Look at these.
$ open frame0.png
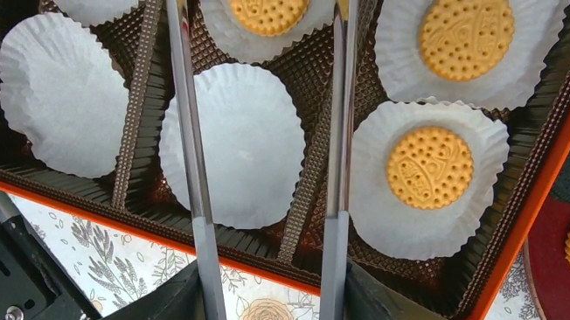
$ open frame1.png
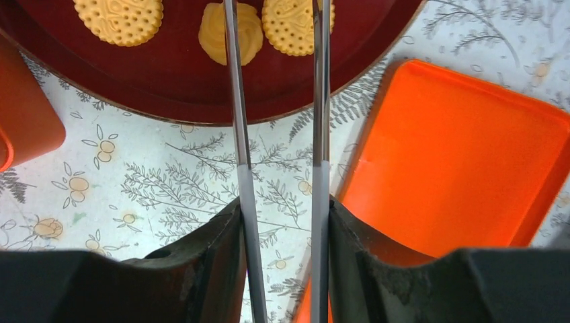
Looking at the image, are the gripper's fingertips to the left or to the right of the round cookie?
right
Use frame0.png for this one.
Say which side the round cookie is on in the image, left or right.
right
